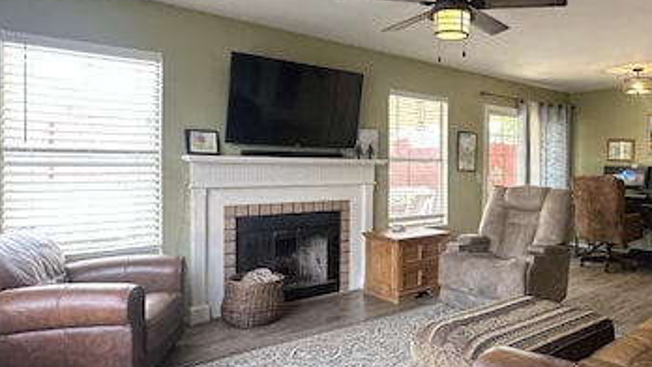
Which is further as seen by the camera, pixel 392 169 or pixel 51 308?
pixel 392 169

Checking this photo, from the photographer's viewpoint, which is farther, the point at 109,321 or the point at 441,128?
the point at 441,128

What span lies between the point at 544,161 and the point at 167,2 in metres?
4.99

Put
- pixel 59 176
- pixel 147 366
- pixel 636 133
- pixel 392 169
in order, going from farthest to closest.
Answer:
pixel 636 133 > pixel 392 169 > pixel 59 176 > pixel 147 366

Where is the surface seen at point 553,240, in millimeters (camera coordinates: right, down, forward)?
(1855, 467, 3790)

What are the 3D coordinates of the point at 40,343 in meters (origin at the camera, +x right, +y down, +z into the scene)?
(-1.26, 0.73, 2.66)

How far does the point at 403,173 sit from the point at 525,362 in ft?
12.7

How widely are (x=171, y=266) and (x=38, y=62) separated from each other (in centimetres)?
152

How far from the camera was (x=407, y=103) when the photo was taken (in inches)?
206

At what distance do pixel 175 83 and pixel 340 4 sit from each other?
4.40ft

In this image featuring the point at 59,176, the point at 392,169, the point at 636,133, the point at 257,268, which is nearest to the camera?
the point at 59,176

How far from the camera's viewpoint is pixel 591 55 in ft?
14.9

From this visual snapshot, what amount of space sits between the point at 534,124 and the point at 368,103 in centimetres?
286

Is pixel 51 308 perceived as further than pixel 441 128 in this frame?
No

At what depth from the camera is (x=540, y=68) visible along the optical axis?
5.30 m

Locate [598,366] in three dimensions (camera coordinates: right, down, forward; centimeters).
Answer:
(104, 70, 176)

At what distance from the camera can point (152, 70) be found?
3927mm

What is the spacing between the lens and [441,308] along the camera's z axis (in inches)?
161

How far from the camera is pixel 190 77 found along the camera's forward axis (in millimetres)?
4032

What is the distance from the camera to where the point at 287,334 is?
12.0 feet

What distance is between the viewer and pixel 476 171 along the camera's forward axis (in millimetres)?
5855

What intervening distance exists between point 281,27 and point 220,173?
1303mm

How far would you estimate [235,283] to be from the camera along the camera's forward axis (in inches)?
155
